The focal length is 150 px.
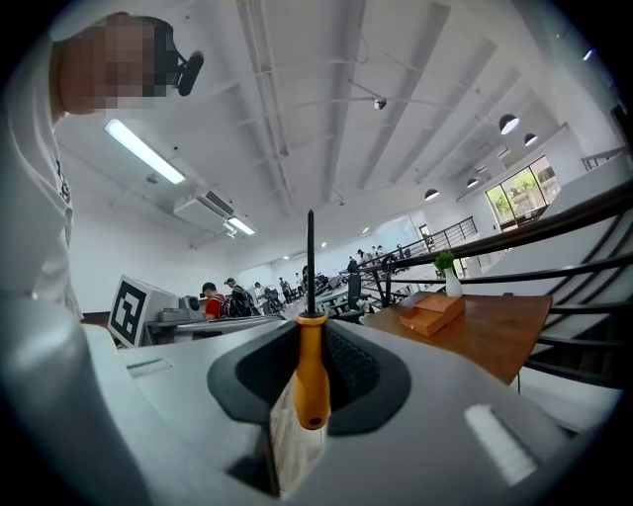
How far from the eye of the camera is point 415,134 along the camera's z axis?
9.792 ft

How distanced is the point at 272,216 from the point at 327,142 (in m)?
2.909

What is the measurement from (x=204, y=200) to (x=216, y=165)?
70.8 centimetres

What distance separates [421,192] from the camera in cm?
498.9

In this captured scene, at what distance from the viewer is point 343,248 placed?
5.443 m

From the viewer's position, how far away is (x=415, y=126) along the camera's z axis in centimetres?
267.4

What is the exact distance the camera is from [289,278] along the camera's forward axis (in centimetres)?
576.5

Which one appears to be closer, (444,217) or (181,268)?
(181,268)

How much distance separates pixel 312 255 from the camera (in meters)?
0.122

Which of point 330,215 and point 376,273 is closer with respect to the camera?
point 376,273

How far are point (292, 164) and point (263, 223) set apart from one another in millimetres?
2514

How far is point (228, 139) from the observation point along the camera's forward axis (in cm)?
187.6

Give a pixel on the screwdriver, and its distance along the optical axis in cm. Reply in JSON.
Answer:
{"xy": [310, 372], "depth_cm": 9.6}

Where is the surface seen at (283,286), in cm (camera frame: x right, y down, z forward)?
(-115.4, 143.4, 574.1)

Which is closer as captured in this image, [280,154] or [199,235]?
[280,154]

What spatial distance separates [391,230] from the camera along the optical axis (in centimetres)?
548.7

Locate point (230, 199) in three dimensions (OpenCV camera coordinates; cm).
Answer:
(-193.8, -119.9, 321.1)

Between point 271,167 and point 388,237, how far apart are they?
481.4 cm
